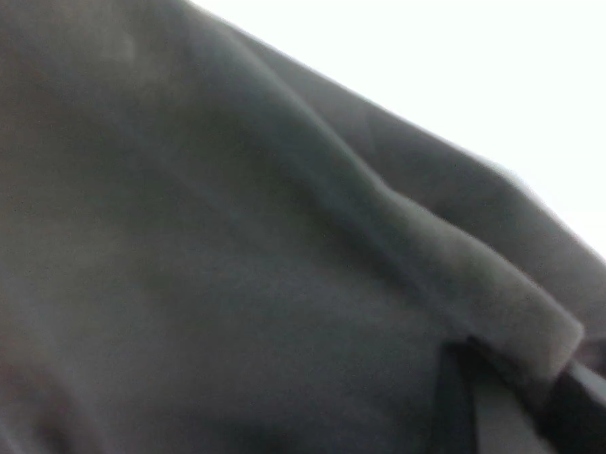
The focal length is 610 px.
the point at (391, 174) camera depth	5.8 inches
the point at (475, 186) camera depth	5.8 inches
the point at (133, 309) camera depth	6.1 inches
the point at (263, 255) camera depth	5.8 inches
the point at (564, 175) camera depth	5.8 inches
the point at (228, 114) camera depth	5.6 inches
